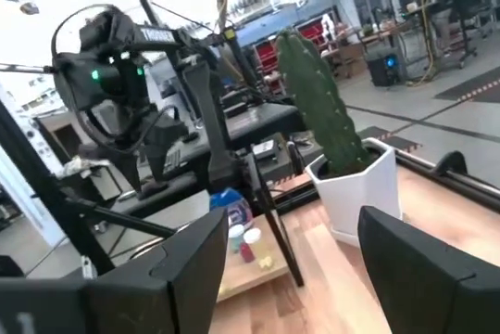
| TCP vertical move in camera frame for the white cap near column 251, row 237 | down |
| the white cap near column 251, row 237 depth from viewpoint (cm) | 45 |
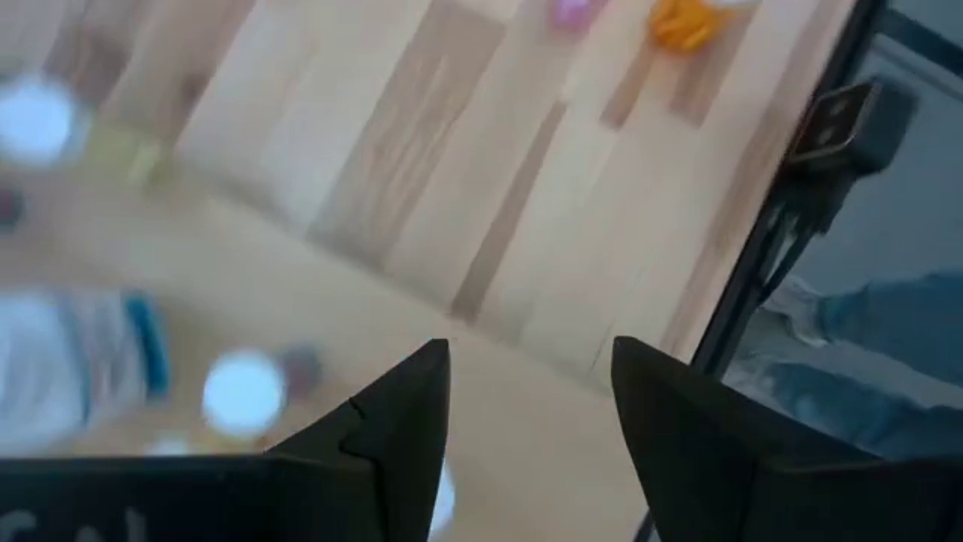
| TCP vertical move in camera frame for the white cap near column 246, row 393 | down |
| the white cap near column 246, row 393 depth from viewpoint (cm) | 16 |
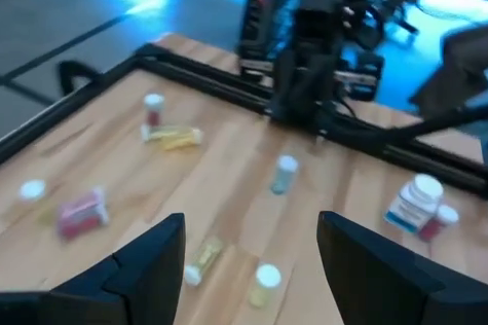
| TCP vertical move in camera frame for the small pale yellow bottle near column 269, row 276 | down |
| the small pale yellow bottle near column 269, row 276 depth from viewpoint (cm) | 36 |
